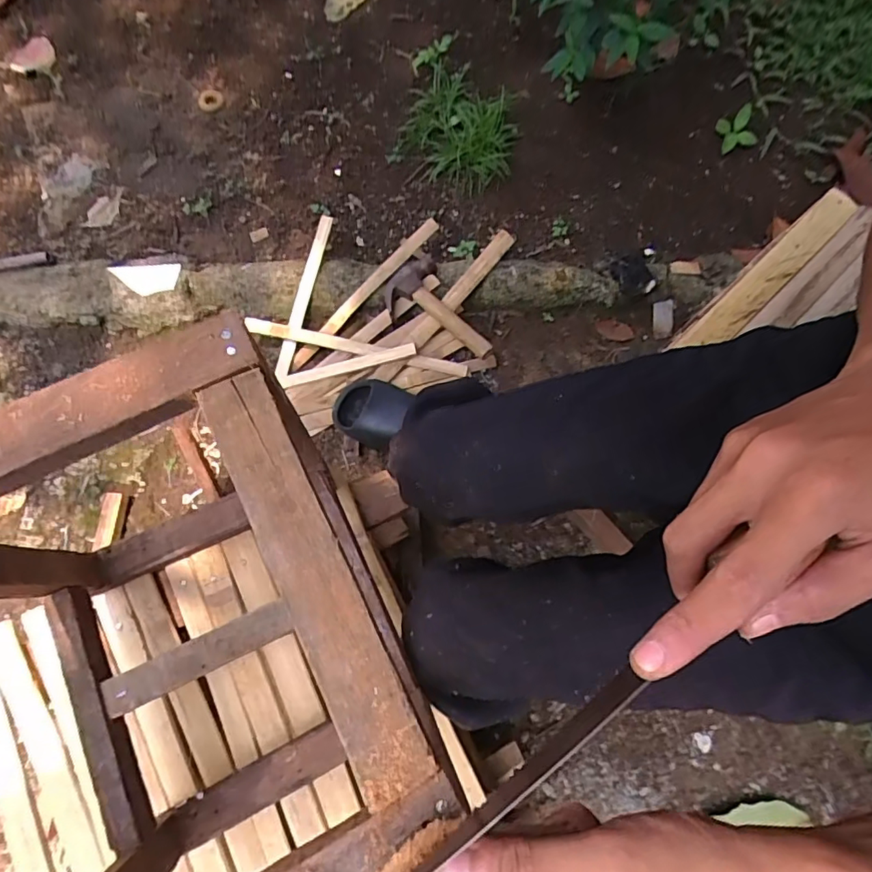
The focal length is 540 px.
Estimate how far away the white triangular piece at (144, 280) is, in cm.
95.5
